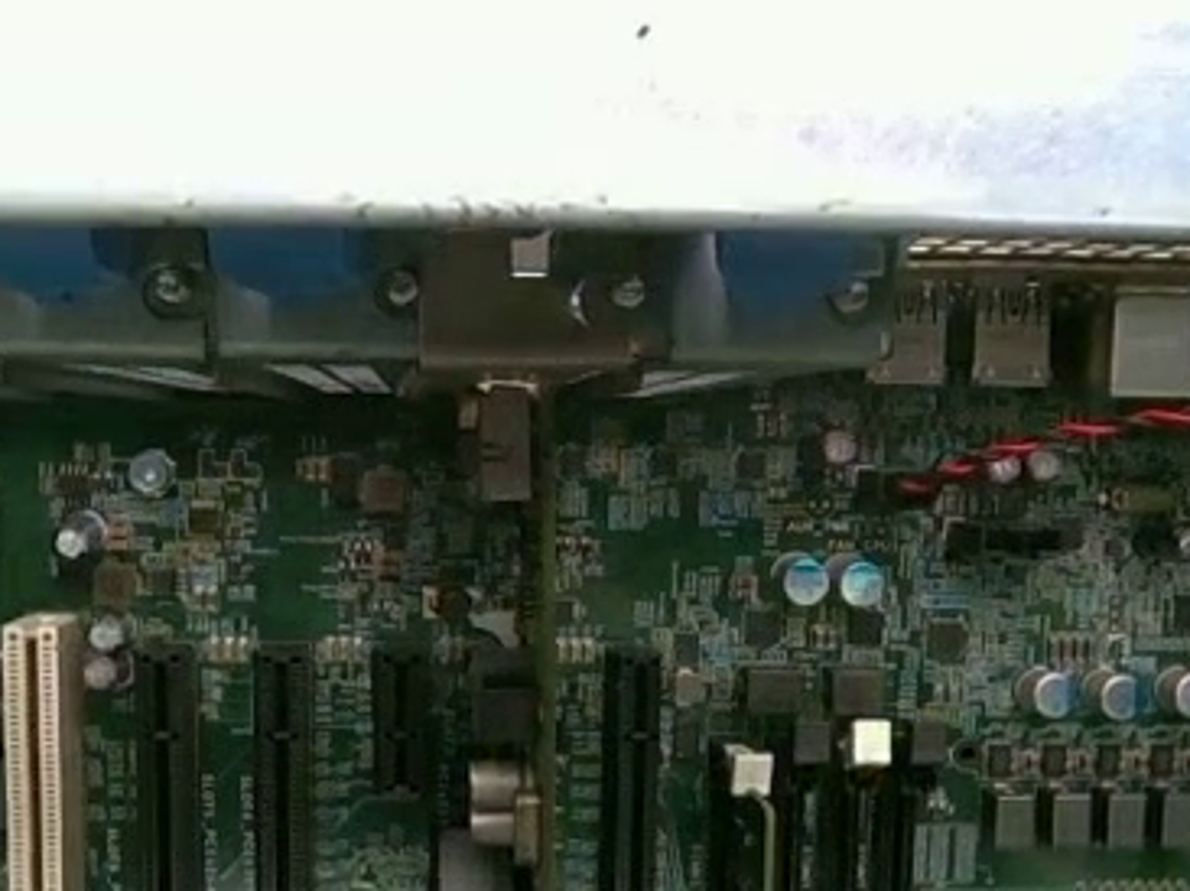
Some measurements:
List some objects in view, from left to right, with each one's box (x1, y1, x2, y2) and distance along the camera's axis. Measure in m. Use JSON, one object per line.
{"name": "black memory slot", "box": [371, 647, 432, 793], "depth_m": 0.220}
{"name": "blue capacitor", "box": [774, 553, 832, 608], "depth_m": 0.222}
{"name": "blue capacitor", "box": [839, 559, 884, 608], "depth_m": 0.223}

